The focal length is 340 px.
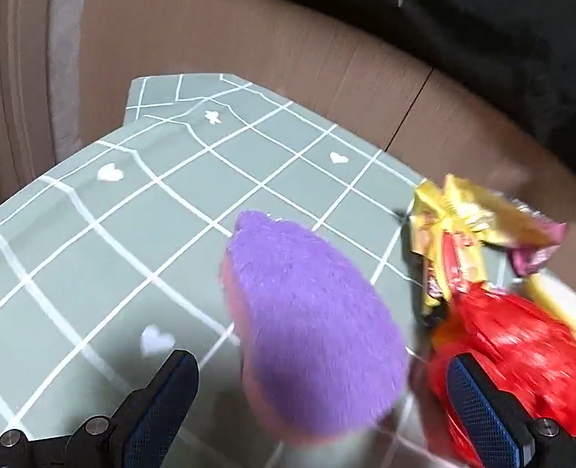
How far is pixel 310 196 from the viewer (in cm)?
23.0

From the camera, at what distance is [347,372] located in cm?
12.0

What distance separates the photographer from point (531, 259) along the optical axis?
227 millimetres

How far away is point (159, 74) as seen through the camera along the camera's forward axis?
1.244 ft

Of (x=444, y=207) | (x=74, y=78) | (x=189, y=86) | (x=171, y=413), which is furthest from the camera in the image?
(x=74, y=78)

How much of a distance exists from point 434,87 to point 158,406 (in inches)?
11.30

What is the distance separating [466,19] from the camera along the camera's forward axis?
0.190 metres

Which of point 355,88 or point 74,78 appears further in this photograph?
point 74,78

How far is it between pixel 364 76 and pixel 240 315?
0.782ft

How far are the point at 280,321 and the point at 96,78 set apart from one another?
20.19 inches

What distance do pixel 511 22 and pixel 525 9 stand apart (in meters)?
0.017

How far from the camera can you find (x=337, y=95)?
0.298 m

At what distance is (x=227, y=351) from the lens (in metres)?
0.143

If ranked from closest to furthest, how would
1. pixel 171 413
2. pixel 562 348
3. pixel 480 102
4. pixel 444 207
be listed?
1. pixel 171 413
2. pixel 562 348
3. pixel 444 207
4. pixel 480 102

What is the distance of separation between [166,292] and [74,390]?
0.064 m

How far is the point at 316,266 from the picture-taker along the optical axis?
0.495ft

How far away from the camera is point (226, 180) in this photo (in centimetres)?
21.5

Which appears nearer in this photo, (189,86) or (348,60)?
(348,60)

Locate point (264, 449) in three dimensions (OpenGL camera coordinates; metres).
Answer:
(-0.011, -0.085, -0.118)

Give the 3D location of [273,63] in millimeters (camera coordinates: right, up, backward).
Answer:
(-17, 167, -308)

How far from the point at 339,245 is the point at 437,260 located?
0.060m

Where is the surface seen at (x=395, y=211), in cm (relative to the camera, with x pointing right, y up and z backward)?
(7.9, 1.8, -24.7)

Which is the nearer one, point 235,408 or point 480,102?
point 235,408
